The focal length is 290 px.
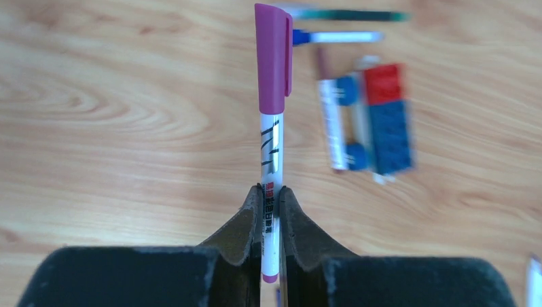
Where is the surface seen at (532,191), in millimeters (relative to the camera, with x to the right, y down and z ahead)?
(347, 50, 378)

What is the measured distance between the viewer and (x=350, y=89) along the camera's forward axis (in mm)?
269

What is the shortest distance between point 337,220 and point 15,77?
298mm

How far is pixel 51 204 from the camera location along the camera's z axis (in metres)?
0.231

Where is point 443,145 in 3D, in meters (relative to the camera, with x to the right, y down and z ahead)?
(0.197, -0.010, 0.331)

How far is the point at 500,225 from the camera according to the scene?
369 mm

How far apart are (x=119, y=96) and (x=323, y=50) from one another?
0.183 meters

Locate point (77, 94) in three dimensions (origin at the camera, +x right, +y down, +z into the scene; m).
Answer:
(-0.150, -0.046, 0.229)

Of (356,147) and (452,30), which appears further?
(452,30)

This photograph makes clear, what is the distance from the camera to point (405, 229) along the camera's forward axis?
1.074 feet

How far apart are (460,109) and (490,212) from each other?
142 millimetres

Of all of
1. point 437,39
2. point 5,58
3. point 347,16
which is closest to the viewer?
point 5,58

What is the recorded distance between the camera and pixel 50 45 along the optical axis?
0.221 meters

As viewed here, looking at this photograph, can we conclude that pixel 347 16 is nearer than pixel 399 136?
No

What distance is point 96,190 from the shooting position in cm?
23.9

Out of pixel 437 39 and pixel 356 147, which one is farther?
pixel 437 39

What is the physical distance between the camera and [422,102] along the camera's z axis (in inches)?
12.49

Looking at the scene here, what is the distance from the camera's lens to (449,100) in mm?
327

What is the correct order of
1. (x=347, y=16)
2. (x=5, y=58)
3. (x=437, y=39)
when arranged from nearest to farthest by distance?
1. (x=5, y=58)
2. (x=347, y=16)
3. (x=437, y=39)

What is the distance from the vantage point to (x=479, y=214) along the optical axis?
35.7 cm

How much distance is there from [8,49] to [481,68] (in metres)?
0.451

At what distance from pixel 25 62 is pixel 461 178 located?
0.438 meters

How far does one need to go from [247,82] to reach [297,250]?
212mm
